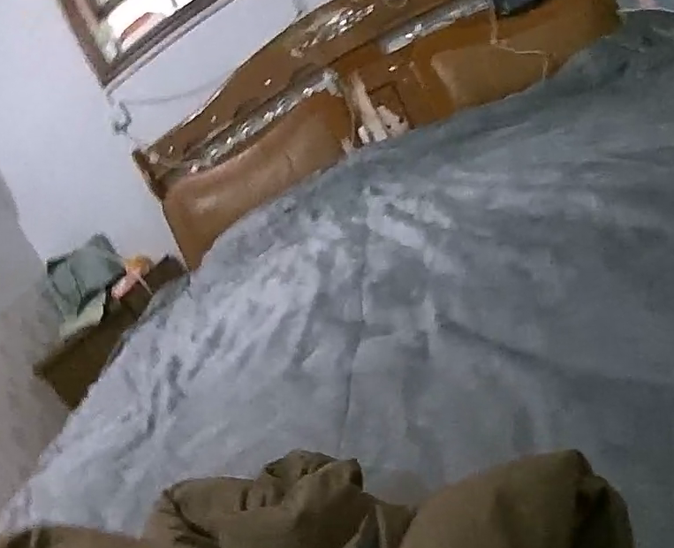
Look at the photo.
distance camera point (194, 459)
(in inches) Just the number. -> 23.3
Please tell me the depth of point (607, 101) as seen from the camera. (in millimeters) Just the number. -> 1056
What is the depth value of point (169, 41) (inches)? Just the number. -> 81.5
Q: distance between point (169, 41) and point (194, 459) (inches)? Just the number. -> 77.8
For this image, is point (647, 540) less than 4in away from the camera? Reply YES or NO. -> NO
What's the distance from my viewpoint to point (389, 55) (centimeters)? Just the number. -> 187.7
